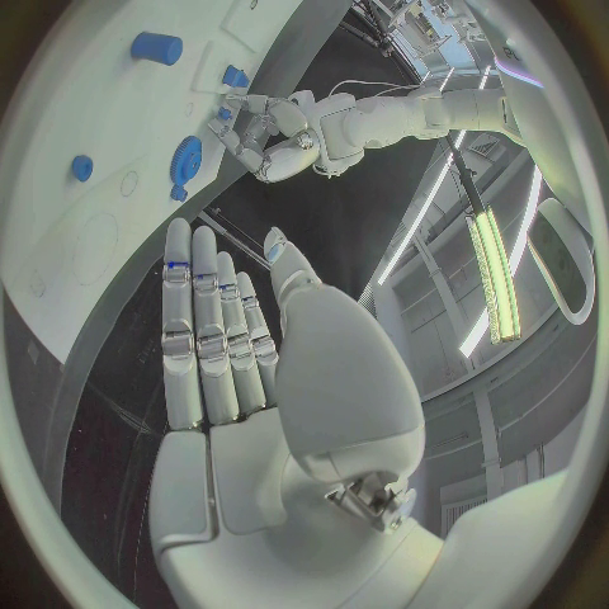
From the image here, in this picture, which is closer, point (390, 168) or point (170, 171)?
point (170, 171)

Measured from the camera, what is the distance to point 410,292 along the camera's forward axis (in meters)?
2.532

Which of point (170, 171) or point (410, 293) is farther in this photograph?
point (410, 293)

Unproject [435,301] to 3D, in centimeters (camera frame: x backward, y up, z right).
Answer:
(-208.0, 3.3, 207.5)

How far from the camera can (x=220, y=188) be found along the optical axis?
42.0 centimetres

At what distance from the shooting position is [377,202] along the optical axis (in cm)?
95.0

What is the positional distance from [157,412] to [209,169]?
73.3cm

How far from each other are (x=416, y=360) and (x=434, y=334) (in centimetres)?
40.7

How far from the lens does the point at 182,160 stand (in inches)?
6.47

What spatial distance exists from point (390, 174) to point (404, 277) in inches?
86.07

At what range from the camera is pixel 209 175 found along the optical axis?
0.298 metres

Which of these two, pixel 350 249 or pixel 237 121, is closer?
pixel 237 121

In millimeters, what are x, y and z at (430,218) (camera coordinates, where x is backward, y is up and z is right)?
(-2301, 1191, 2308)

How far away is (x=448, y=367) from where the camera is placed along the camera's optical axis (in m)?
1.642

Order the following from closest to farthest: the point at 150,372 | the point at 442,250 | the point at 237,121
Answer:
the point at 237,121 → the point at 150,372 → the point at 442,250

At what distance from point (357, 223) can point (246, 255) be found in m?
0.714

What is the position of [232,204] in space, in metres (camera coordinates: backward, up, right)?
(-0.897, 0.467, -0.385)

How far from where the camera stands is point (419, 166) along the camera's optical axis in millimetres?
822

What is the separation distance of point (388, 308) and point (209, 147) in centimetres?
250.0

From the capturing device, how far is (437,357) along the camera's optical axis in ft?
6.021

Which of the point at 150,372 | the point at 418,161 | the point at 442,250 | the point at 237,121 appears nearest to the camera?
the point at 237,121

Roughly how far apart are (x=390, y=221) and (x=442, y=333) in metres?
1.806

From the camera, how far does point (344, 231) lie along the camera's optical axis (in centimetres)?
104.1
